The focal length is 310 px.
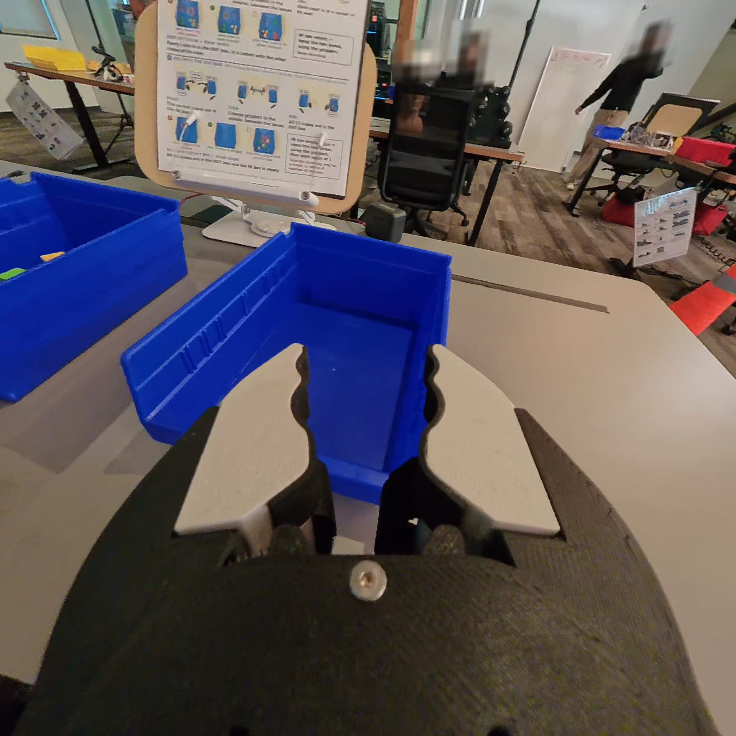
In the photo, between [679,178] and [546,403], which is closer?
[546,403]

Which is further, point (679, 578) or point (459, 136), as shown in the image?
point (459, 136)

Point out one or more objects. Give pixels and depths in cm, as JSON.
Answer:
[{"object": "person", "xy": [613, 107], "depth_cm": 357.8}, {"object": "grey table", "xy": [557, 378], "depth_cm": 39.8}]

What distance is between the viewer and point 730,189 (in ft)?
5.836

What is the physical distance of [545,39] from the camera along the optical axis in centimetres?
453.8

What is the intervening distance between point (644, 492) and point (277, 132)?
63.1cm

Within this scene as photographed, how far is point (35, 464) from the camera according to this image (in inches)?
9.69

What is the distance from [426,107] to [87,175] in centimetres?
301.8

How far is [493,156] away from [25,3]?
6205mm

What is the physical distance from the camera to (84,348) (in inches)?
13.15

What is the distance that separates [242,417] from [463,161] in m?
2.372

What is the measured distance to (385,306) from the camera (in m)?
0.442

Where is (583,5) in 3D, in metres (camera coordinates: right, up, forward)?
(2.972, 5.001, 4.257)

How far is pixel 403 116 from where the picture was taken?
1780 mm

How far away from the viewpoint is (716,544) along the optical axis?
0.265 m

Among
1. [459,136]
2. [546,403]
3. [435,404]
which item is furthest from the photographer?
[459,136]

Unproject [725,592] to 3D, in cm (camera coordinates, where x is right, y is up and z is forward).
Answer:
(27.6, -17.4, 23.8)

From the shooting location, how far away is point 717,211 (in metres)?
3.352
